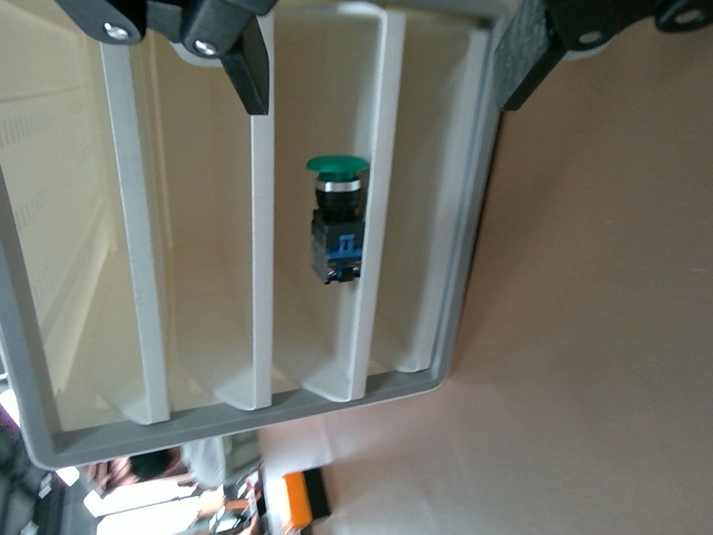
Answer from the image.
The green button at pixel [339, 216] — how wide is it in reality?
0.034 m.

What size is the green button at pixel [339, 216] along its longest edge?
0.080 m.

